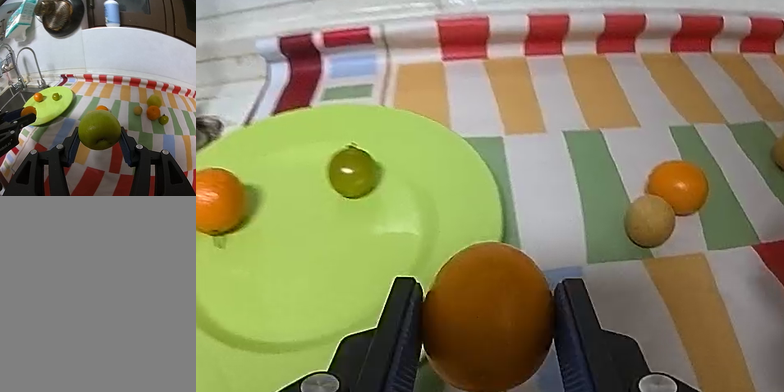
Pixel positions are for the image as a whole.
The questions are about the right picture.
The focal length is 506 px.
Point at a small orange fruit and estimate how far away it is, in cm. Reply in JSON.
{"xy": [212, 200], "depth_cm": 24.6}
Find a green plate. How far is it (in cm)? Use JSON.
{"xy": [297, 313], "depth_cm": 22.4}
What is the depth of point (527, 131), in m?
0.341
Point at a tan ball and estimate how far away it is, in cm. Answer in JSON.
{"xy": [650, 220], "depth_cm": 25.0}
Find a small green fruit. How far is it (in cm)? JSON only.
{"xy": [354, 171], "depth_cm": 27.8}
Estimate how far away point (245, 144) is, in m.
0.313
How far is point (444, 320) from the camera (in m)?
0.107
